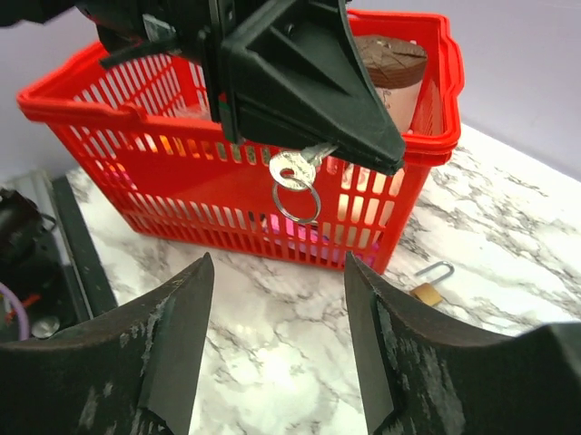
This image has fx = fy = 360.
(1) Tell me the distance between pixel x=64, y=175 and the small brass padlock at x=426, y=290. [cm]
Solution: About 68 centimeters
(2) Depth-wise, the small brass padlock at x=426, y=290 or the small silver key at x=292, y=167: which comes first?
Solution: The small silver key
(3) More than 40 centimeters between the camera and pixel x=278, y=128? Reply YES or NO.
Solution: NO
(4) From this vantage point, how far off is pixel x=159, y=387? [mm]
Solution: About 89 millimeters
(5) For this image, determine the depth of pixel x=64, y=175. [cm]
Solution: About 68 centimeters
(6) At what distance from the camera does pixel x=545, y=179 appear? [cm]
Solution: About 60 centimeters
